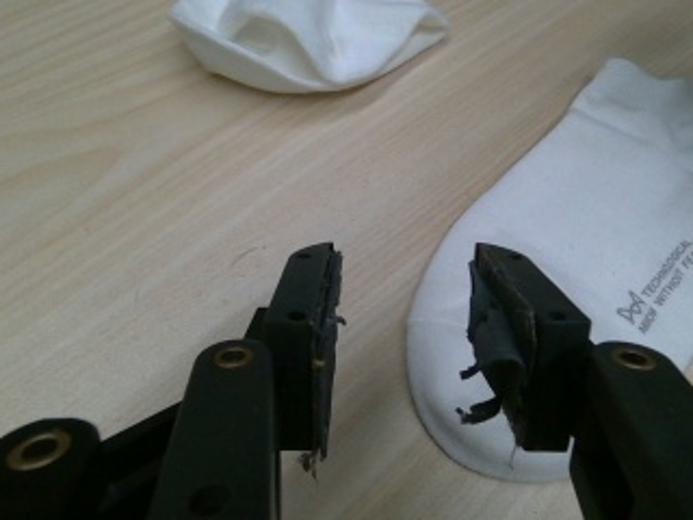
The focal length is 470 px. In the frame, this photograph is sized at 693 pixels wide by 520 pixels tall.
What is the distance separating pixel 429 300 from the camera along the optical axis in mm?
143

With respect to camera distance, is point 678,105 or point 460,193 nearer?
point 460,193

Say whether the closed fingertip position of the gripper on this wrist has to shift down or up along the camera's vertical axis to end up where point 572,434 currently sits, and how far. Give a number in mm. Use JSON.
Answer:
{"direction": "down", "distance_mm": 20}

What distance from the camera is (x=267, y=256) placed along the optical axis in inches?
5.79

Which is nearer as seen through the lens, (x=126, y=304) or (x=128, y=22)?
(x=126, y=304)

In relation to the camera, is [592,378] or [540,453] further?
[540,453]

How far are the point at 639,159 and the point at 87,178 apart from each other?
0.652ft

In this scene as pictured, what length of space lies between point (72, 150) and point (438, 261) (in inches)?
5.01

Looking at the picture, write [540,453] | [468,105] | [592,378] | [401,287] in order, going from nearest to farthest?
1. [592,378]
2. [540,453]
3. [401,287]
4. [468,105]

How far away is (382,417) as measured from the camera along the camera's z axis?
0.127 meters

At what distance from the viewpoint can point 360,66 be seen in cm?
17.6

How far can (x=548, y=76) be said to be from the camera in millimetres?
195

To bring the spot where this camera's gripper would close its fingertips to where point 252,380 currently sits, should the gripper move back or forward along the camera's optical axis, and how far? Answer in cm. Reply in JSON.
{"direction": "back", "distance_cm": 4.8}

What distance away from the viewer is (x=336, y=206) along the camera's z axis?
15.7cm

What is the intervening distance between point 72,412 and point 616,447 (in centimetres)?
12.4

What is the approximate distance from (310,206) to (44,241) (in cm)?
8.1

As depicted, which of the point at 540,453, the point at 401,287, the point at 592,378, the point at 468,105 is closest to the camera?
the point at 592,378

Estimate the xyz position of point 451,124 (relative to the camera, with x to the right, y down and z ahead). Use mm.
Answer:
(40, -52, 178)

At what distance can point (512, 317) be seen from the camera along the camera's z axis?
3.19 inches

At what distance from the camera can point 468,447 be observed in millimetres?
124

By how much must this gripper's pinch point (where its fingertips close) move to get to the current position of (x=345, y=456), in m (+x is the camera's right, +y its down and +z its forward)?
(-0.014, 0.043, 0.009)

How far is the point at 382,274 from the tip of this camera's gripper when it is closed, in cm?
3.4

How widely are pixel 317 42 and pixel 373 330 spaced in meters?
0.103

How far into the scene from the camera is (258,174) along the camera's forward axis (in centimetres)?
16.1

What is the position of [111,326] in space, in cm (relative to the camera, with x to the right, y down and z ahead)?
(-6.6, 1.8, 13.3)

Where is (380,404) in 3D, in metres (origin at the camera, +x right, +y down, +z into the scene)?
(0.009, 0.039, 0.128)
